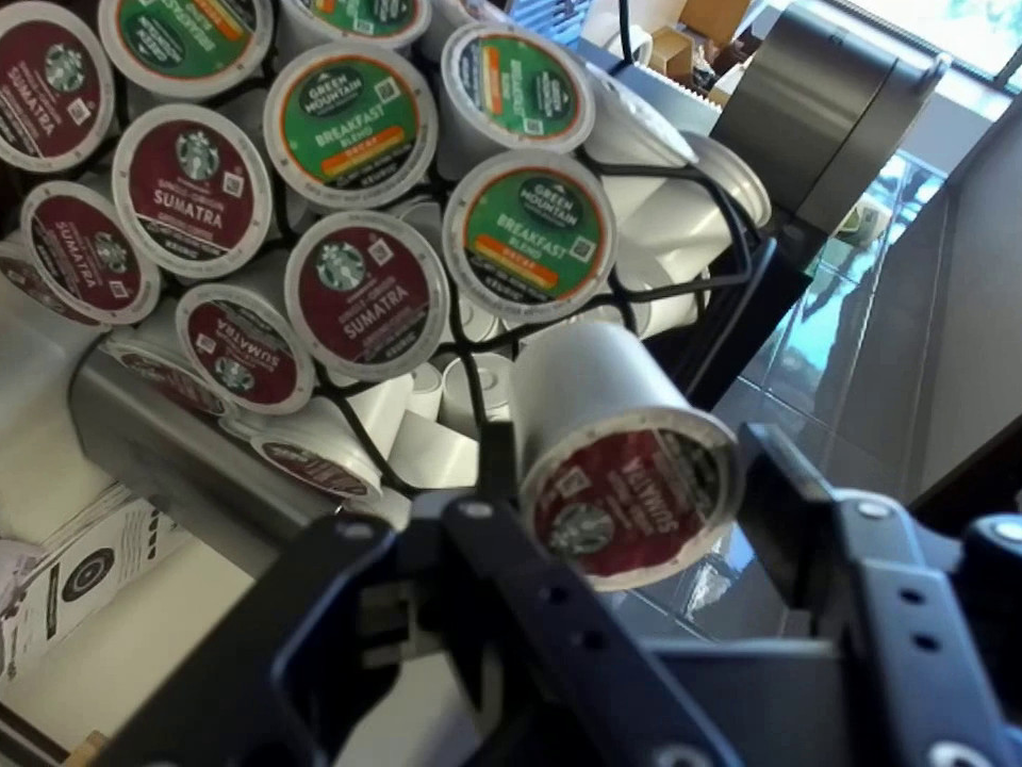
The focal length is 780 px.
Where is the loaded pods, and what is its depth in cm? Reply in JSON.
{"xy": [369, 294], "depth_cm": 22.6}
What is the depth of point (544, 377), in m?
0.175
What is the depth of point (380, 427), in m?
0.259
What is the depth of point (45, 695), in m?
0.558
